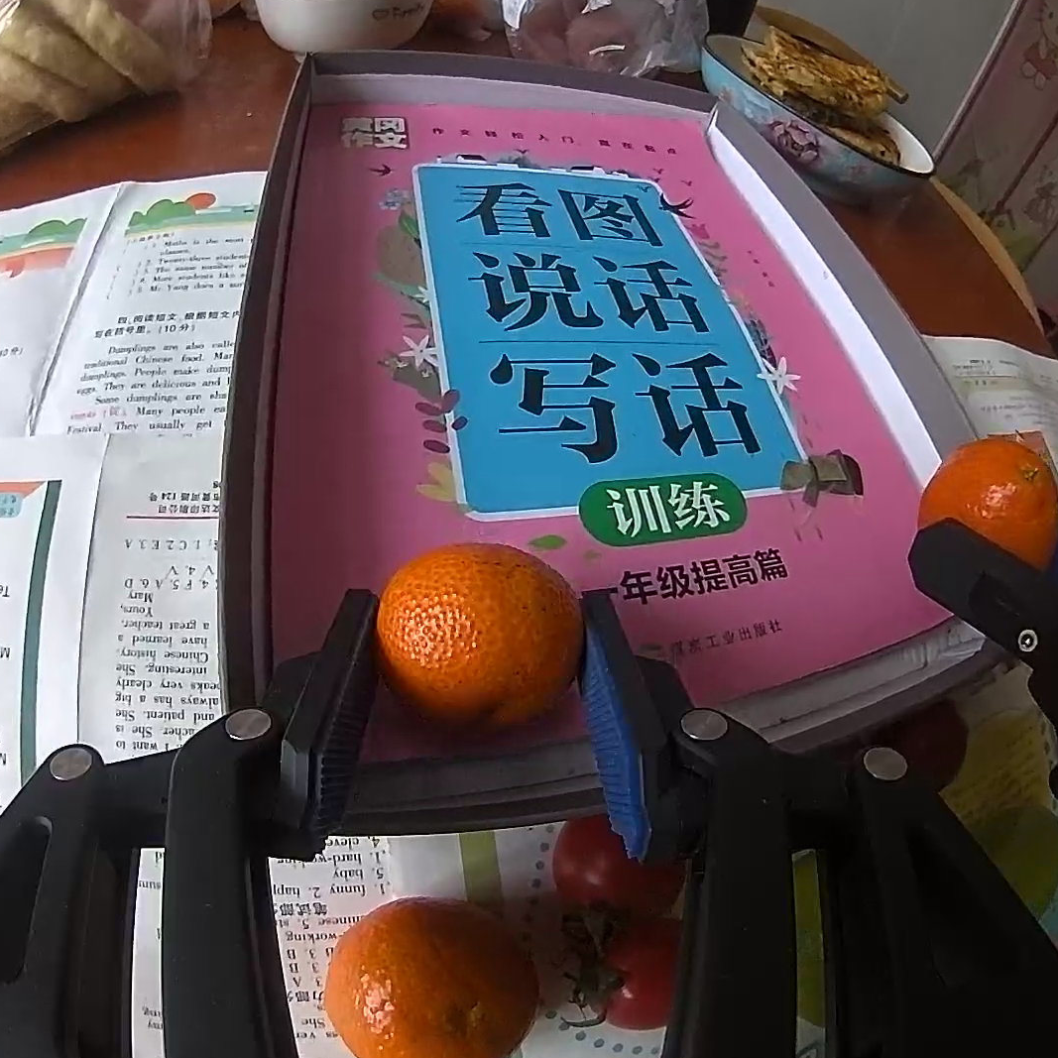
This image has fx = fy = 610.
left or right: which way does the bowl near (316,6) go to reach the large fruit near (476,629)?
right
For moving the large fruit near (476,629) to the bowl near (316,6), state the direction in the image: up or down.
up
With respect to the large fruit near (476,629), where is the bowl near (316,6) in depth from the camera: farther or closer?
farther
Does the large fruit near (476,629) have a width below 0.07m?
Yes
